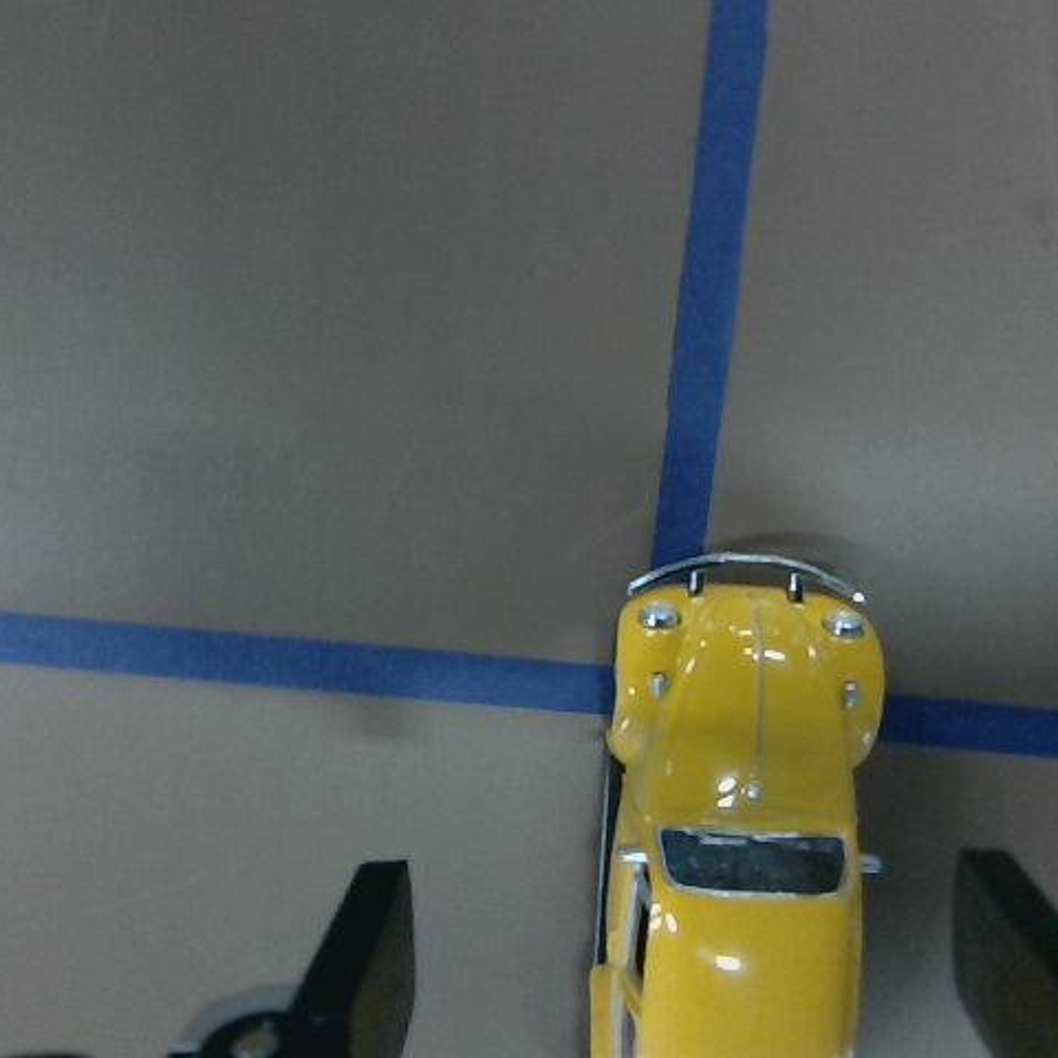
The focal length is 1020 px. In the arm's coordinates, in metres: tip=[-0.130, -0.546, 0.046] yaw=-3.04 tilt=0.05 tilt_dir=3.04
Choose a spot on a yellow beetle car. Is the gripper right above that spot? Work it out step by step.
Yellow beetle car: pixel (750, 666)
Spot straight below the gripper: (676, 899)
Gap right in the image ≈ 0.015 m
Gap up in the image ≈ 0.035 m
Image right, in the arm's axes = (cos(yaw), sin(yaw)) = (cos(-3.04), sin(-3.04)) = (-0.995, -0.101)
Image up, in the arm's axes = (-sin(yaw), cos(yaw)) = (0.101, -0.995)
Move = gap right × image right + gap up × image up = 0.015 × (-0.995, -0.101) + 0.035 × (0.101, -0.995) = (-0.011, -0.036) m
New position = tip + move = (-0.130, -0.546) + (-0.011, -0.036) = (-0.141, -0.582) m
Length of the move = √((-0.011)² + (-0.036)²) = 0.038 m
Lined up (within 0.02 m)? 0.038 ≥ 0.02, so no
